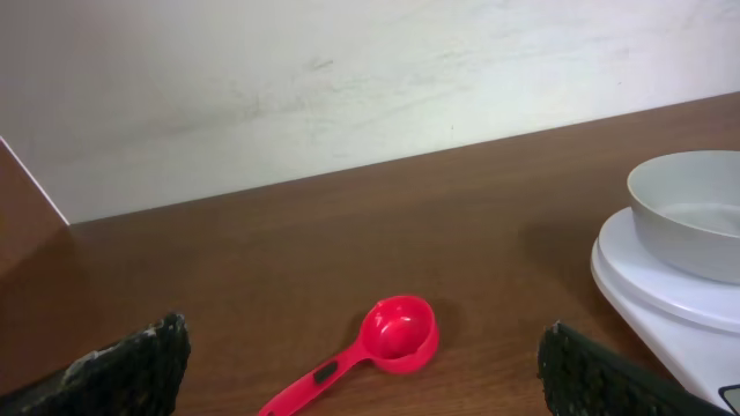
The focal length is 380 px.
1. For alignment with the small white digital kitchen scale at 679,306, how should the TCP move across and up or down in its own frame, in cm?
It's 19.9 cm right and 9.0 cm down.
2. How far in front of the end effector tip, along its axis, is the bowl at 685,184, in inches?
Around 8.2 in to go.
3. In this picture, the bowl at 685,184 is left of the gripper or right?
Confirmed: right.
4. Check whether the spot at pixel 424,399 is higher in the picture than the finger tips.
No.
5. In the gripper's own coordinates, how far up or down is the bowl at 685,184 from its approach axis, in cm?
You'd move 4.2 cm down.
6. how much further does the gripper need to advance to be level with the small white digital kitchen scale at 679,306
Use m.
0.117 m.
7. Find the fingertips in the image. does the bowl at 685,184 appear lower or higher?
In the image, the bowl at 685,184 appears higher than the fingertips.
